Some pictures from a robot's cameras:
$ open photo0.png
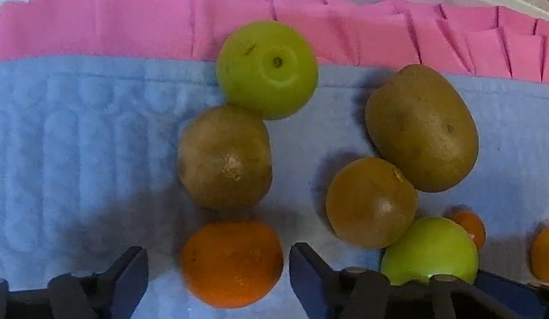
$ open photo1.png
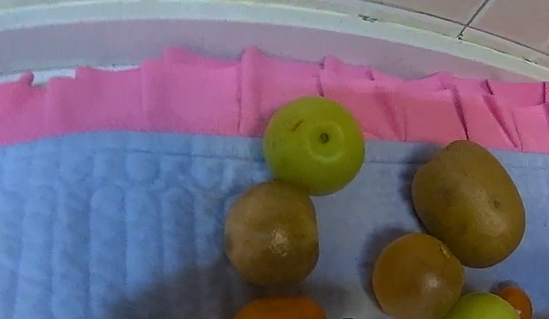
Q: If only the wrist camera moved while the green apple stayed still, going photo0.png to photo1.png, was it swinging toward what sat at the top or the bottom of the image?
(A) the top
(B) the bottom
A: (A) the top
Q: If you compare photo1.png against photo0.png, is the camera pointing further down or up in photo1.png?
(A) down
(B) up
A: (B) up
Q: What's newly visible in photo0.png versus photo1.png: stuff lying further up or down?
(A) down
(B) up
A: (A) down
